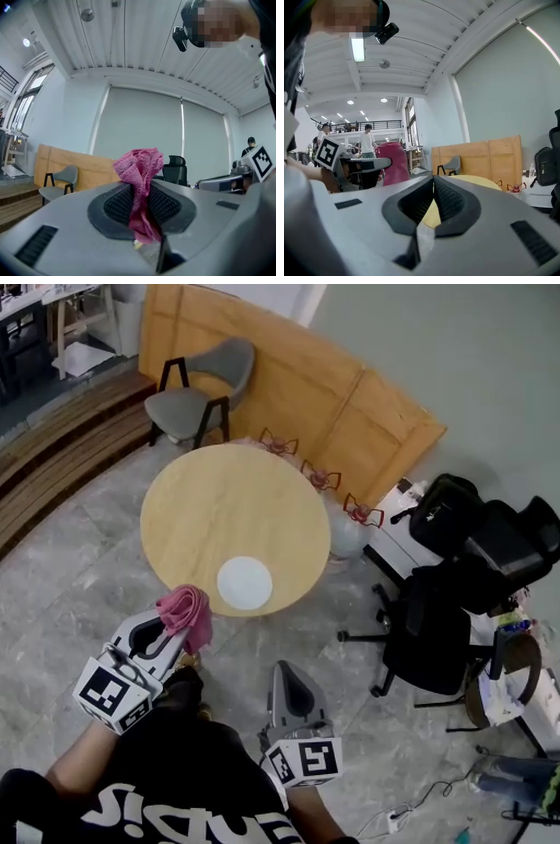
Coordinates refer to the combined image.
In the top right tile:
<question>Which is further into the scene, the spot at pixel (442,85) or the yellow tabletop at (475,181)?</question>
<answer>My answer is the spot at pixel (442,85).</answer>
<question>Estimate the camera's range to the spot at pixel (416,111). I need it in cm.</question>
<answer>I'd estimate 361.5 centimeters.</answer>
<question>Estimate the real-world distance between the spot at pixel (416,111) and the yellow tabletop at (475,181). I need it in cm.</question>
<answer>They're about 353.9 centimeters apart.</answer>
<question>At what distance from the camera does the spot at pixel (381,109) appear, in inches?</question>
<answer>It's roughly 238.4 inches from the lens.</answer>
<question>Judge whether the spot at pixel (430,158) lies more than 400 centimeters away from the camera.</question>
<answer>No.</answer>
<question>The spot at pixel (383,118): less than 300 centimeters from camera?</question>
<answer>No.</answer>
